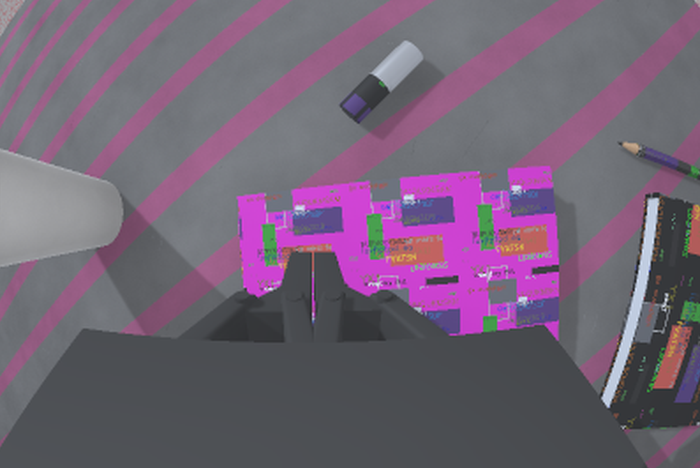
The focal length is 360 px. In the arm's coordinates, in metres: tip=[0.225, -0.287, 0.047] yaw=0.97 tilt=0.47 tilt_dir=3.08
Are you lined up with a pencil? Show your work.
Pencil: at (677, 166)
Where the gripper would land: (328, 263)
Offset right in the image ≈ 0.206 m
Offset up in the image ≈ 0.049 m
Image right, in the arm's axes = (cos(yaw), sin(yaw)) = (cos(0.97), sin(0.97)) = (0.565, 0.825)
Image up, in the arm's axes = (-sin(yaw), cos(yaw)) = (-0.825, 0.565)
Move = offset right × image right + offset up × image up = 0.206 × (0.565, 0.825) + 0.049 × (-0.825, 0.565) = (0.076, 0.198) m
Target = tip + move = (0.225, -0.287) + (0.076, 0.198) = (0.301, -0.089) m
Distance to move = √(0.076² + 0.198²) = 0.212 m
Lined up (within 0.02 m)? 0.212 ≥ 0.02, so no
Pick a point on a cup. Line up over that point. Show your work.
Cup: at (30, 211)
Where the gripper would land: (328, 263)
Offset right in the image ≈ -0.139 m
Offset up in the image ≈ 0.026 m
Image right, in the arm's axes = (cos(yaw), sin(yaw)) = (cos(0.97), sin(0.97)) = (0.565, 0.825)
Image up, in the arm's axes = (-sin(yaw), cos(yaw)) = (-0.825, 0.565)
Move = offset right × image right + offset up × image up = -0.139 × (0.565, 0.825) + 0.026 × (-0.825, 0.565) = (-0.100, -0.100) m
Target = tip + move = (0.225, -0.287) + (-0.100, -0.100) = (0.125, -0.387) m
Distance to move = √((-0.100)² + (-0.100)²) = 0.141 m
Lined up before moving (within 0.02 m)? 0.141 ≥ 0.02, so no
